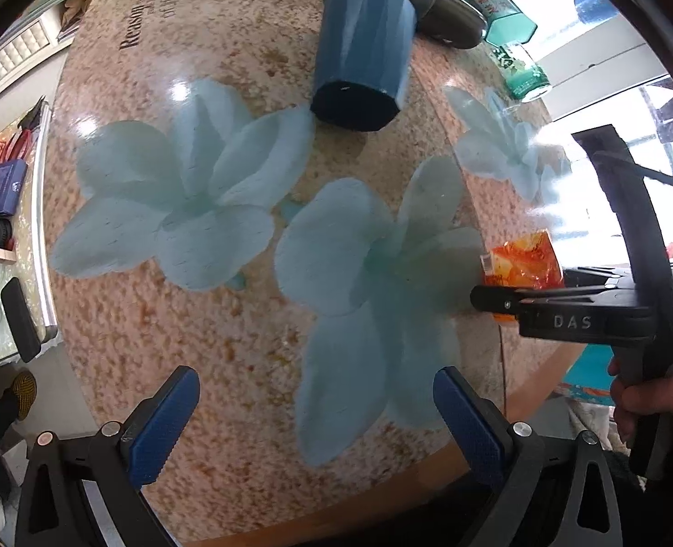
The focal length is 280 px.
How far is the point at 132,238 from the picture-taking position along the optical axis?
133 millimetres

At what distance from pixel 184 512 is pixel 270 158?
0.842 feet

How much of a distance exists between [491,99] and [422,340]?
293 mm

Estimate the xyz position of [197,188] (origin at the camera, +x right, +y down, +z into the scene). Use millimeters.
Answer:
(-82, -52, 148)

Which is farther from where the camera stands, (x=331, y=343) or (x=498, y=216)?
(x=498, y=216)

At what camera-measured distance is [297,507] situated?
0.152 meters

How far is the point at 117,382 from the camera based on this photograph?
0.122m

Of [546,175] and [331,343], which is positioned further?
[546,175]

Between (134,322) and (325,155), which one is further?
(325,155)

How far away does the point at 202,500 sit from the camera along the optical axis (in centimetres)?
13.0

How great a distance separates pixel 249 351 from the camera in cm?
15.2

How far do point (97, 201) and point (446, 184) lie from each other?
254mm

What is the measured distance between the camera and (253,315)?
15.4cm

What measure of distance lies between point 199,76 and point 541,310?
0.854ft

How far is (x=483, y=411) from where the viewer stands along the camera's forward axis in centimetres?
7.4

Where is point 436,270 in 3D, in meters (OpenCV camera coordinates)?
(0.074, -0.003, 0.198)

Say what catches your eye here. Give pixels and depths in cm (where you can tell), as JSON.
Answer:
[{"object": "green bottle", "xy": [520, 73]}, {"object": "flower-patterned table", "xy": [217, 314], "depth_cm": 14.8}, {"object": "black case", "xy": [445, 16]}, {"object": "dark blue faceted cup", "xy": [363, 58], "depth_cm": 12.9}]

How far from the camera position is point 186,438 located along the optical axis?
13.4cm
